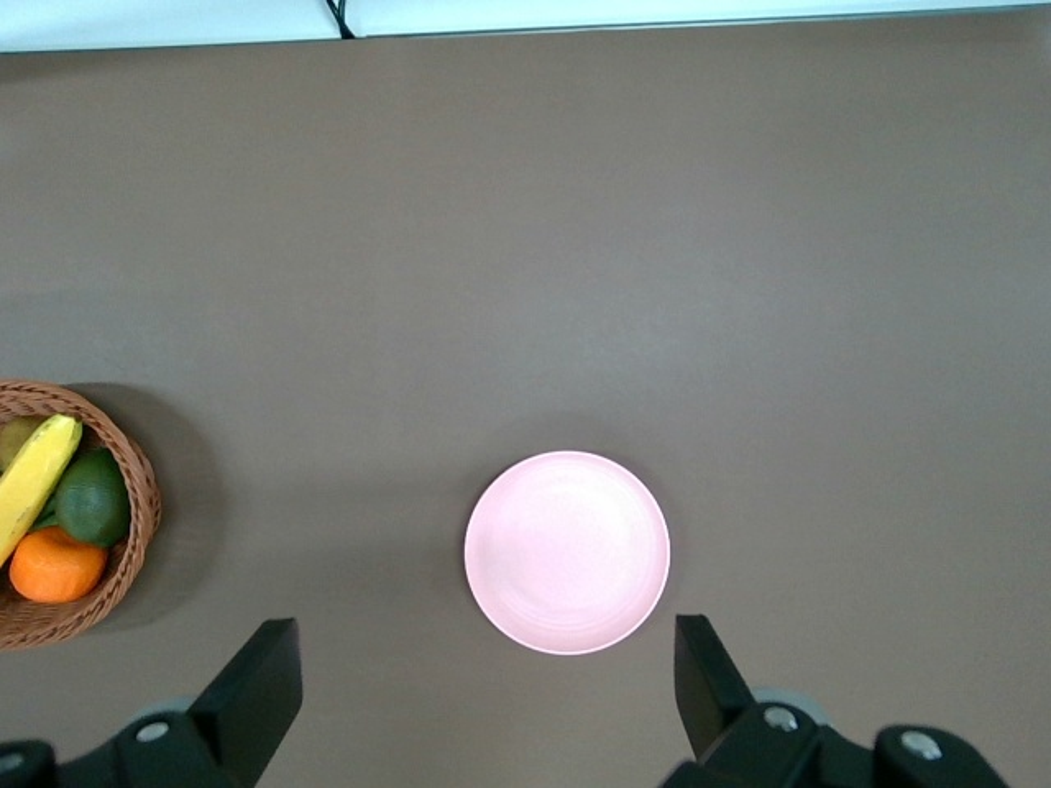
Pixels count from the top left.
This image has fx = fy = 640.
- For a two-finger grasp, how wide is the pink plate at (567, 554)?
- 0.198 m
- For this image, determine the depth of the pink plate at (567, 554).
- 0.626 m
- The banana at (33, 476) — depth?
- 0.550 m
